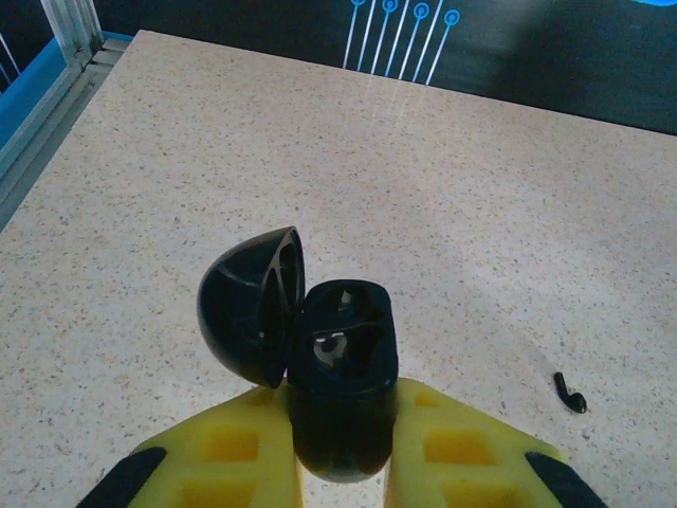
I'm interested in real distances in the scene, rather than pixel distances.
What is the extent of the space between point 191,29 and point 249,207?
283mm

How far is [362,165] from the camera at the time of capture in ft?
1.402

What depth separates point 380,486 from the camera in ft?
0.853

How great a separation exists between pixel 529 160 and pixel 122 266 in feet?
1.454

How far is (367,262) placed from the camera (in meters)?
0.358

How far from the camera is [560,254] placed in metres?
0.405

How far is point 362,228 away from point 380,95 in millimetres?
214

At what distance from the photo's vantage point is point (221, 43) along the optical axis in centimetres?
51.2

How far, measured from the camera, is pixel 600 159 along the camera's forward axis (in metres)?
0.511

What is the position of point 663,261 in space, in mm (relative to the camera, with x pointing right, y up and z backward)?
(339, -9, -424)

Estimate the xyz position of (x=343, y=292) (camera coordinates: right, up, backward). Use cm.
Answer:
(0.1, -0.9, -9.9)

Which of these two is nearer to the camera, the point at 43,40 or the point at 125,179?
the point at 125,179

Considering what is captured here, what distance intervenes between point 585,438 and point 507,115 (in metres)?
0.391

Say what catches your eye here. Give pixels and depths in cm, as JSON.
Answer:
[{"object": "metal rail", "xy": [63, 43], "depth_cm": 47.8}, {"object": "black charging case", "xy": [341, 370], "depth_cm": 7.5}]

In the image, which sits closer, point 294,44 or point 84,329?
point 84,329

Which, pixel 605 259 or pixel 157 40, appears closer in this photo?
pixel 605 259

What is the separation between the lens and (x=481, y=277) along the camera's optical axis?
14.57 inches

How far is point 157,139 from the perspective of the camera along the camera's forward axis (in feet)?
1.311
